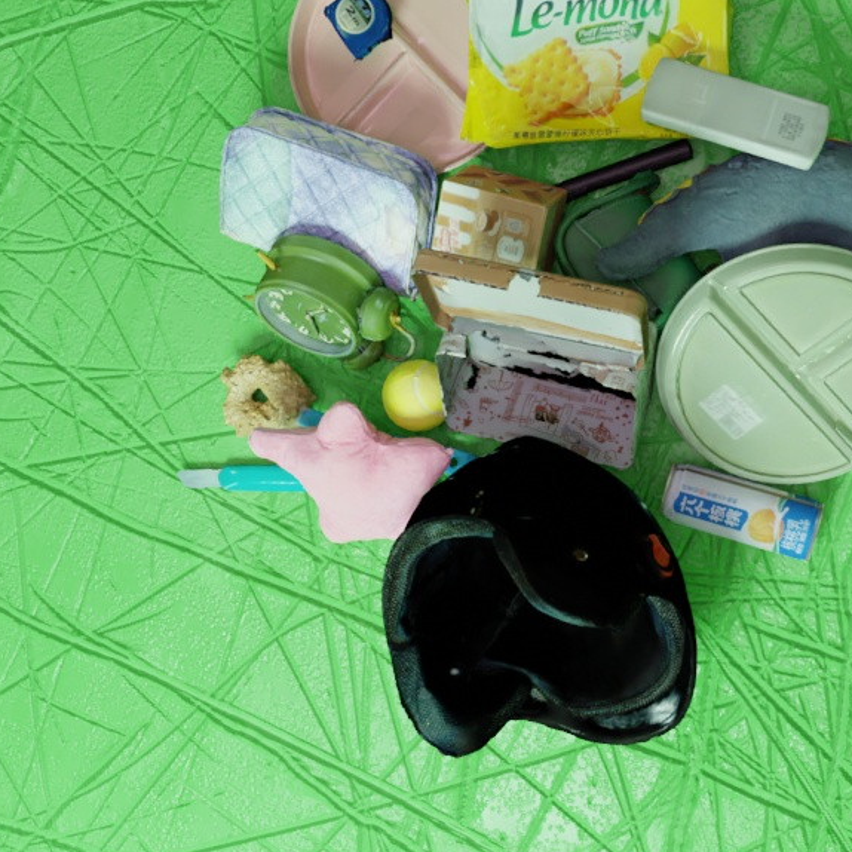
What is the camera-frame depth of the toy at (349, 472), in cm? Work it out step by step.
Edges: (250, 432), (399, 535)
True size across the line of sight: about 16.1 cm
Size in pixels = sqrt((399 - 250)^2 + (535 - 432)^2) = 181 px
Focal length: about 1360 px
Distance = focal length * true size / size in pixels = 1360 * 16.1 / 181 = 121.0 cm
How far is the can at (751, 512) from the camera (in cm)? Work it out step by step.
Edges: (664, 489), (816, 534)
True size across the line of sight: about 13.7 cm
Size in pixels = sqrt((816 - 664)^2 + (534 - 489)^2) = 159 px
Distance = focal length * true size / size in pixels = 1360 * 13.7 / 159 = 117.2 cm
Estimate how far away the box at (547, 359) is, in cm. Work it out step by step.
Edges: (413, 280), (651, 325)
True size across the line of sight: about 19.6 cm
Size in pixels = sqrt((651 - 413)^2 + (325 - 280)^2) = 242 px
Distance = focal length * true size / size in pixels = 1360 * 19.6 / 242 = 110.1 cm
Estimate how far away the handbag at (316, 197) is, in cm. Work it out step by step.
Edges: (220, 162), (431, 231)
True size across the line of sight: about 19.9 cm
Size in pixels = sqrt((431 - 220)^2 + (231 - 162)^2) = 222 px
Distance = focal length * true size / size in pixels = 1360 * 19.9 / 222 = 121.9 cm
